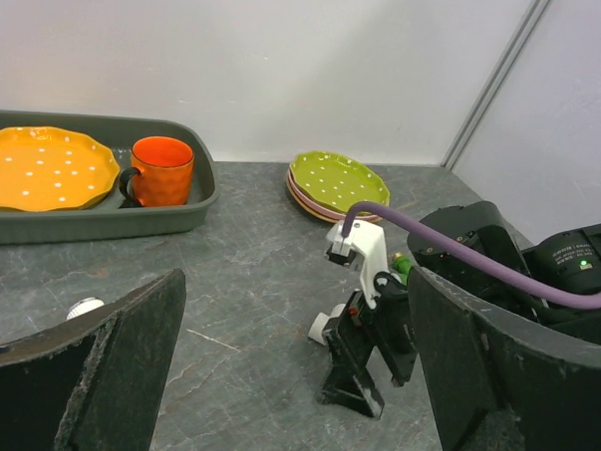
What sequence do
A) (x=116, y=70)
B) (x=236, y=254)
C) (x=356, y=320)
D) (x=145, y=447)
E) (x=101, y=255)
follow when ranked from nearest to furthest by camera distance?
(x=145, y=447) → (x=356, y=320) → (x=101, y=255) → (x=236, y=254) → (x=116, y=70)

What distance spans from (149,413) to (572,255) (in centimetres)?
30.1

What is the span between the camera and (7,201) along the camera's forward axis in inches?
19.50

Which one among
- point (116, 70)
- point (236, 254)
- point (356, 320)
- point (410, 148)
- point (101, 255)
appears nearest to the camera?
point (356, 320)

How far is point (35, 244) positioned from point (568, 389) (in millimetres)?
570

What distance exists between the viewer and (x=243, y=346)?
1.501 feet

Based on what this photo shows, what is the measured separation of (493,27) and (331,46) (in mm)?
395

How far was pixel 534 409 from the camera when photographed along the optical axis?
0.235ft

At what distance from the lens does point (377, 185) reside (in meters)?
0.765

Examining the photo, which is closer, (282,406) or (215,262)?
(282,406)

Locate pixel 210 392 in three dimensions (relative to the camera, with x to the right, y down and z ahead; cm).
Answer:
(-9.4, 17.5, 40.4)

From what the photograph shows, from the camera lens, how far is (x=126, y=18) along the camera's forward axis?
22.79 inches

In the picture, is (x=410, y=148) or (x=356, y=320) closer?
(x=356, y=320)

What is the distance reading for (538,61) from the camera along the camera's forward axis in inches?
33.87

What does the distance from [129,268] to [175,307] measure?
1.325 feet

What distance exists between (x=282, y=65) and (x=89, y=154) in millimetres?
368

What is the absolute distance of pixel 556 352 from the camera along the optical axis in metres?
0.075

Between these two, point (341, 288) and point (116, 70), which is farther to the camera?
point (116, 70)

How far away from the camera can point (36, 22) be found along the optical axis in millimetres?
541

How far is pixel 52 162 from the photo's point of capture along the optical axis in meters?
0.573

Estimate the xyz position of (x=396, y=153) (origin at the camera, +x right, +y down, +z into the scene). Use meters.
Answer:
(0.242, -0.181, 0.990)

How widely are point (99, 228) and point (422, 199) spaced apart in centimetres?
64.5

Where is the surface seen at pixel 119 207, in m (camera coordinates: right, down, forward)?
(-0.257, -0.025, 0.552)
